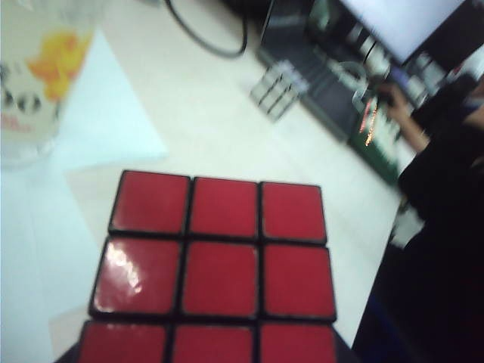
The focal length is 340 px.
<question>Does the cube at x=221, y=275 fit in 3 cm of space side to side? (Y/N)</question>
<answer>Y.</answer>
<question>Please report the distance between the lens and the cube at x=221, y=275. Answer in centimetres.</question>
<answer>8.1 cm.</answer>
